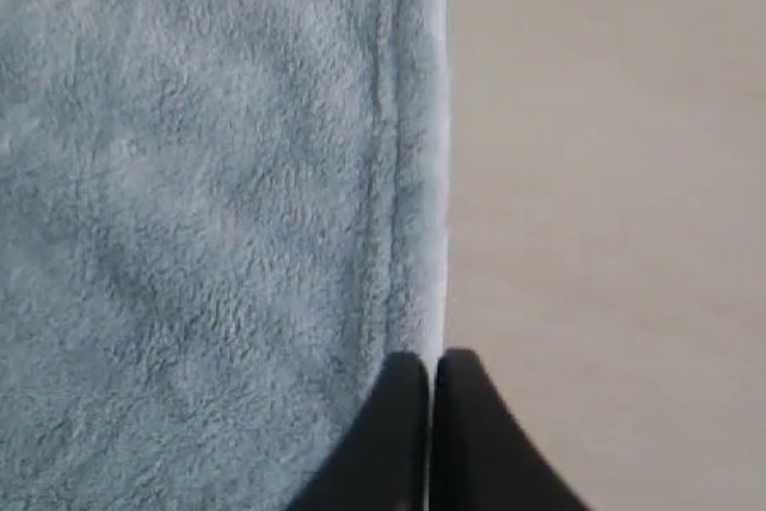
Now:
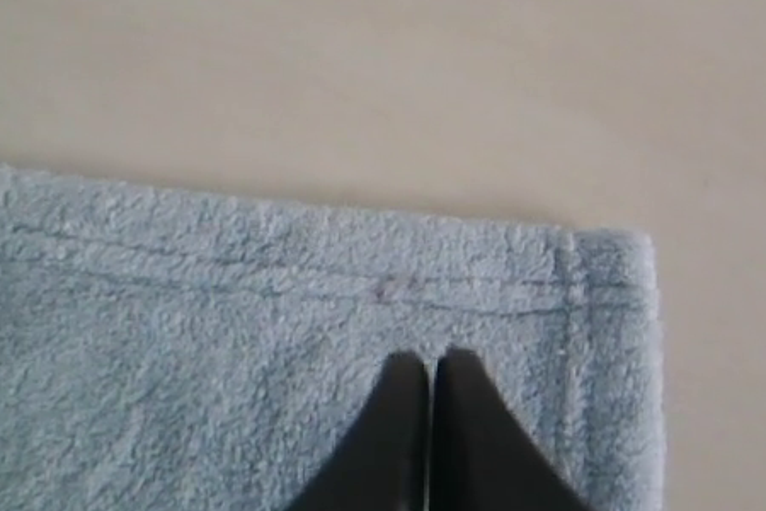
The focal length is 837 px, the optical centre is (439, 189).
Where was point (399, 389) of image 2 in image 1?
on the gripper
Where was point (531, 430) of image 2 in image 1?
out of view
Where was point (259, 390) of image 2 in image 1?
out of view
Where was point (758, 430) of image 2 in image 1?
out of view
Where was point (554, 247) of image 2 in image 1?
out of view
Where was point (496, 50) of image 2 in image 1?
out of view
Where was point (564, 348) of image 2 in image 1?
out of view
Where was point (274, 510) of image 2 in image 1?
[198, 20]
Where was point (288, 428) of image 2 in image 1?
out of view
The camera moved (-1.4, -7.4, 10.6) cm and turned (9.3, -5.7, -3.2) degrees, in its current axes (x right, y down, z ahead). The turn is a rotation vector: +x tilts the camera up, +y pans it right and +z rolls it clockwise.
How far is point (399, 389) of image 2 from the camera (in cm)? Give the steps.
Same point in image 1: it moves with the camera, so can't triangulate
Depth by eye ~ 10.2 cm
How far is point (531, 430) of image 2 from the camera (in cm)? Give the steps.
Same point in image 1: out of view, so can't triangulate
Depth by eye ~ 17.5 cm
